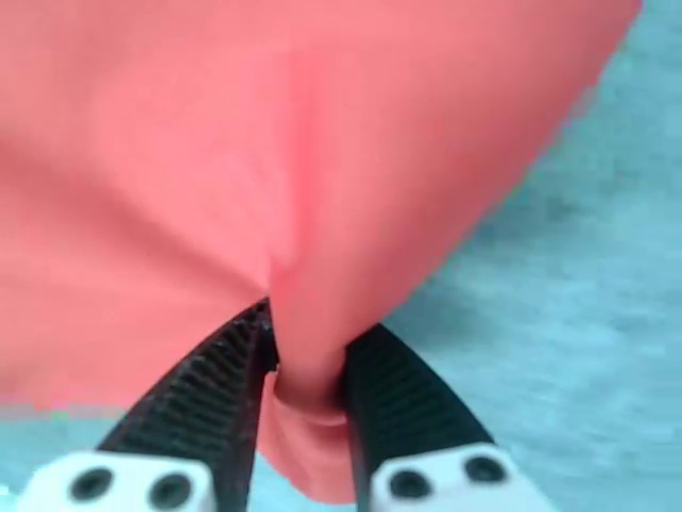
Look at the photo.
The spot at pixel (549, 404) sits 17.8 cm from the camera.
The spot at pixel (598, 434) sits 19.0 cm from the camera.
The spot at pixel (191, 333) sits 16.0 cm from the camera.
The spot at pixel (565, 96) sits 10.1 cm from the camera.
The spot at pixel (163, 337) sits 16.3 cm from the camera.
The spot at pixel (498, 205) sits 12.0 cm from the camera.
